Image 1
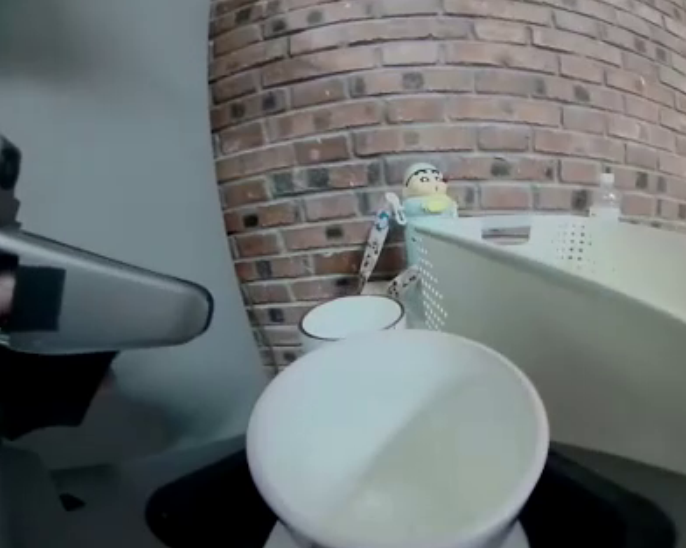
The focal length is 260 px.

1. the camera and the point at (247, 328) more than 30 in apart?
no
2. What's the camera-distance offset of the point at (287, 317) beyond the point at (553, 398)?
22.8 in
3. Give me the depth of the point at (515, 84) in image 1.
16.1 in
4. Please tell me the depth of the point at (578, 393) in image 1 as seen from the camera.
2.5 in
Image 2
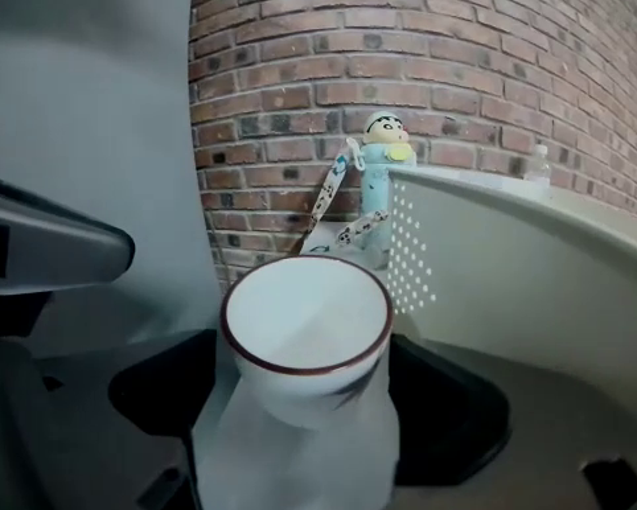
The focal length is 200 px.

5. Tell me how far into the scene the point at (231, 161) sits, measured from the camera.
17.0 in
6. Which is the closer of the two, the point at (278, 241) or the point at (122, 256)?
the point at (122, 256)
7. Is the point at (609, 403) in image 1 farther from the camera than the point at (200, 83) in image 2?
no
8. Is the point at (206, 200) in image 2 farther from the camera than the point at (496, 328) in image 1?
yes
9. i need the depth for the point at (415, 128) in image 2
13.9 in
